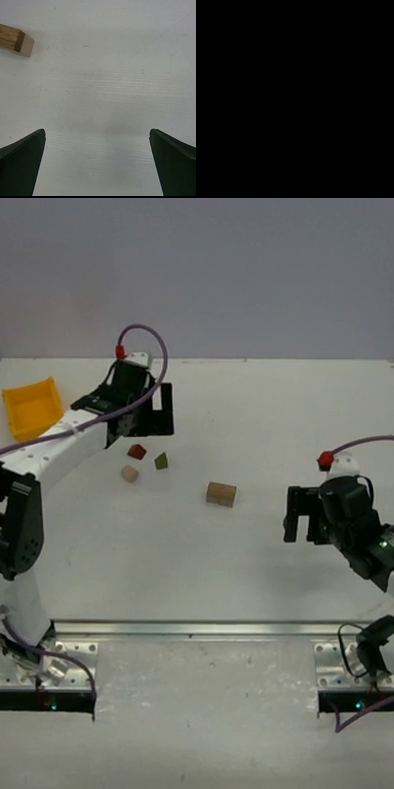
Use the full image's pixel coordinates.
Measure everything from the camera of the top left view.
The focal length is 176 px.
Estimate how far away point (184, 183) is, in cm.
8.9
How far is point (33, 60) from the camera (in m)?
0.278
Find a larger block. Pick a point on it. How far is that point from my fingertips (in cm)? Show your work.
Where the fingertips would meet: pixel (98, 129), depth: about 14.9 cm
Larger block: pixel (5, 38), depth: about 23.9 cm
Ahead = object depth - fingertip depth = 23.9 - 14.9 = 9.0 cm
Right of the fingertips: about -12.9 cm
Down from the fingertips: about -11.4 cm
Straight-line distance = sqrt(ahead^2 + right^2 + down^2) = sqrt(9.0^2 + (-12.9)^2 + (-11.4)^2) = 19.4 cm
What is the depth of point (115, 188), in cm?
26.0
